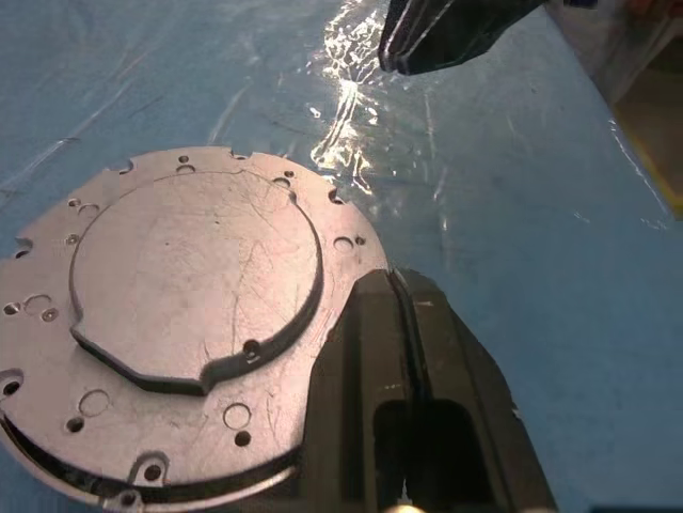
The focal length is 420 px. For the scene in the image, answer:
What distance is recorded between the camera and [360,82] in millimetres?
246

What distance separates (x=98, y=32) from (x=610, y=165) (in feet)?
0.97

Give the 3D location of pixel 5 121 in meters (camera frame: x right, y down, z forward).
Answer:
(-0.148, -0.060, 0.183)

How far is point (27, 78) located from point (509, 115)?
25.6 cm

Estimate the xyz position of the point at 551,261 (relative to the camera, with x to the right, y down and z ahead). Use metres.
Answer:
(0.087, 0.002, 0.175)

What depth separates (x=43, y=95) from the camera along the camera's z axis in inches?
7.76

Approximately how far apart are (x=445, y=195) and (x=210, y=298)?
0.434ft

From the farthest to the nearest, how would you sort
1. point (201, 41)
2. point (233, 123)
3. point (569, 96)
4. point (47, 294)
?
point (569, 96) > point (201, 41) > point (233, 123) > point (47, 294)

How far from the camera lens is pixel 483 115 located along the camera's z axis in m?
0.24

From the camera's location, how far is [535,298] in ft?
0.53

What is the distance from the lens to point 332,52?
26.4 centimetres

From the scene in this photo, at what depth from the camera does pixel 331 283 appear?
10.6 centimetres

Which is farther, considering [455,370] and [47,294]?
[47,294]

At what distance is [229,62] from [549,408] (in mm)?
231

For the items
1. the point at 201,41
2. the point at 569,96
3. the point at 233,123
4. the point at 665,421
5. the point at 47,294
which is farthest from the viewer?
the point at 569,96

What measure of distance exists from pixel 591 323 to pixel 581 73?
0.23 m

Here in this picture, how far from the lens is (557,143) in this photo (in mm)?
234

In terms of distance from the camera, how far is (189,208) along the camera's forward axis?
0.11 m

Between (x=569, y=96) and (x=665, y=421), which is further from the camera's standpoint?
(x=569, y=96)

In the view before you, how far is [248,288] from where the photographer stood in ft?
0.31

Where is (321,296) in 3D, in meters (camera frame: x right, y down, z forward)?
(-0.005, 0.009, 0.103)

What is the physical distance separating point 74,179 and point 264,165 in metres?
0.09
